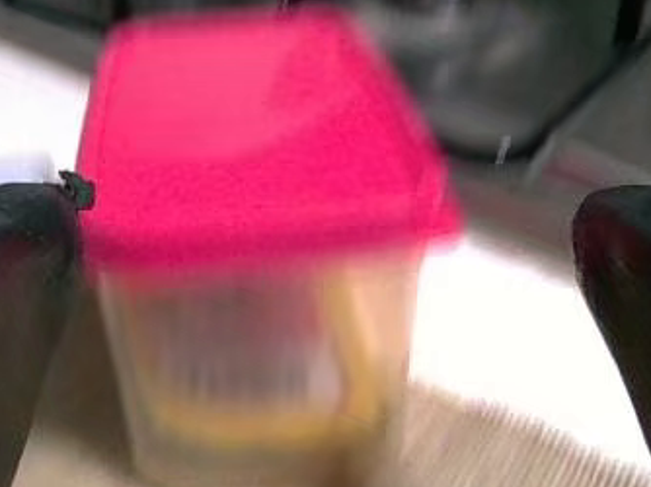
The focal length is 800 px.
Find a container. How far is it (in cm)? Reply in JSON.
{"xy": [268, 170], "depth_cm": 14.1}
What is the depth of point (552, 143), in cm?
24.4
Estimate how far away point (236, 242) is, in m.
0.126
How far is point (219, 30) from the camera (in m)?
0.202
